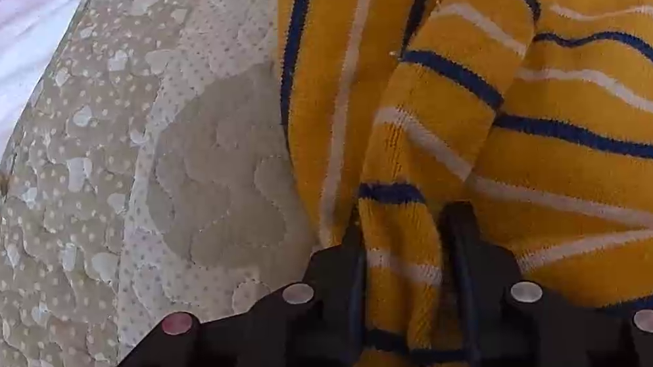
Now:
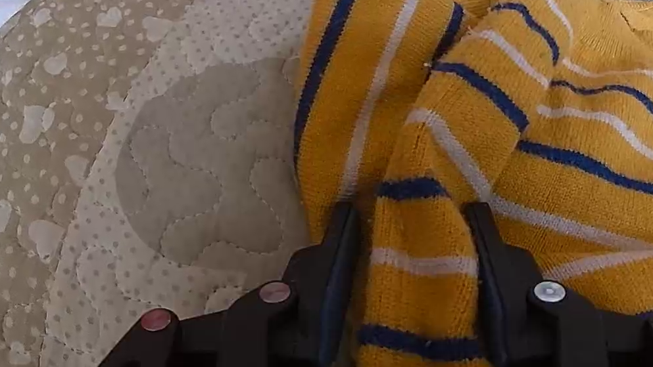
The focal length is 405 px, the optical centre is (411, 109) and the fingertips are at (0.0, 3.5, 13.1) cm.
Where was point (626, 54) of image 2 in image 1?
out of view
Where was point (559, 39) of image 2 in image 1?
out of view
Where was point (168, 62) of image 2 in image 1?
[173, 90]
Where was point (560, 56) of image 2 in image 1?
[543, 9]
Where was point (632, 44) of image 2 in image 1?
out of view
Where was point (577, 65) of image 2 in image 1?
[568, 9]
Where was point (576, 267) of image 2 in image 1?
[559, 252]
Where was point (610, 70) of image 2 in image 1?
[603, 11]
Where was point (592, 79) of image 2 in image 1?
[583, 24]
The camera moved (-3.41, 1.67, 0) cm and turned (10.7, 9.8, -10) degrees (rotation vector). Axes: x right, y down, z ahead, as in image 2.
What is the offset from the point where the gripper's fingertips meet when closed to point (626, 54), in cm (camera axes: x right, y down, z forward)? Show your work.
Match in image 1: out of view, so can't triangulate
Estimated depth ≈ 16.6 cm
Right of the camera ≈ 9.9 cm
Down from the camera ≈ -2.6 cm
From the fingertips = (right, down, depth) - fingertips = (9.9, -2.6, 16.6) - (0.0, 3.5, 13.1) = (9.9, -6.1, 3.5) cm
Between the fingers? no
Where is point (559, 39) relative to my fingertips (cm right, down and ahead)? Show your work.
Match in image 1: out of view, so can't triangulate
Estimated depth ≈ 14.8 cm
Right of the camera ≈ 5.7 cm
Down from the camera ≈ -2.7 cm
From the fingertips = (right, down, depth) - fingertips = (5.7, -2.7, 14.8) - (0.0, 3.5, 13.1) = (5.7, -6.2, 1.7) cm
Between the fingers? no
